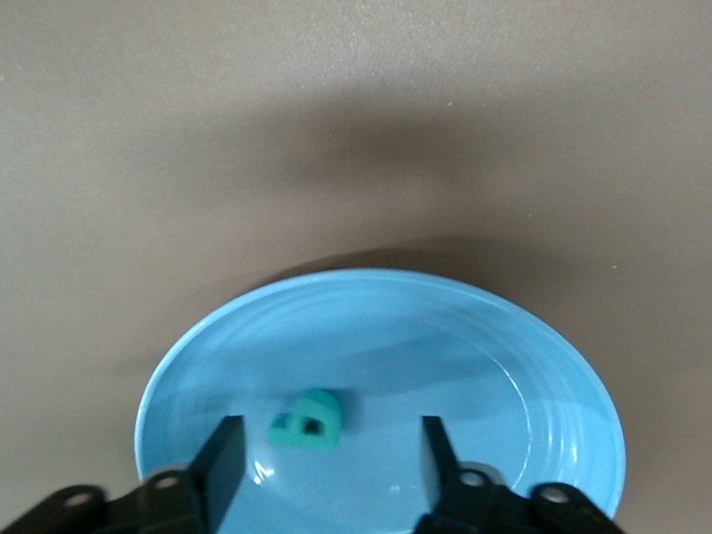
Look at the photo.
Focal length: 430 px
How does the arm need to move the fingertips, in the gripper frame, to reach the blue plate at (534, 379)? No need to be exact.
Answer: In the tool frame, the blue plate at (534, 379) is offset from the fingertips by 79 millimetres to the right, 19 millimetres up and 7 millimetres forward.
